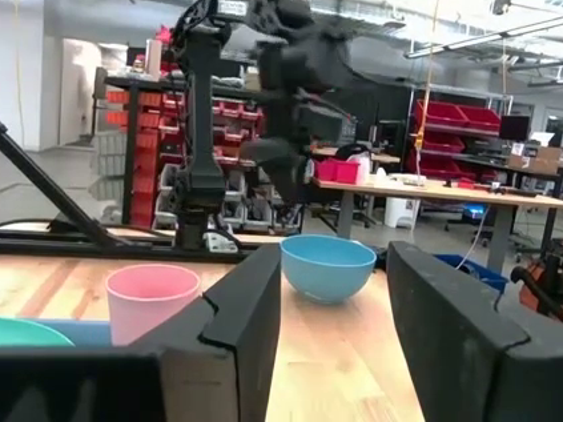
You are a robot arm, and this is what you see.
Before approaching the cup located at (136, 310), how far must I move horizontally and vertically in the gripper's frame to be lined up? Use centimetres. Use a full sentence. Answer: To line the gripper up with the cup located at (136, 310) in its own frame, it should move 13.9 cm left and 16.6 cm down.
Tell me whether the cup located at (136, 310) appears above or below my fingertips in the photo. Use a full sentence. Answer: The cup located at (136, 310) appears below the fingertips in the photo.
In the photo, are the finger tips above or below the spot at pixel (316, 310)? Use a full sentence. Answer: In the photo, the finger tips are above the spot at pixel (316, 310).
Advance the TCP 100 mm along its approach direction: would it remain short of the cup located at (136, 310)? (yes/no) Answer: yes
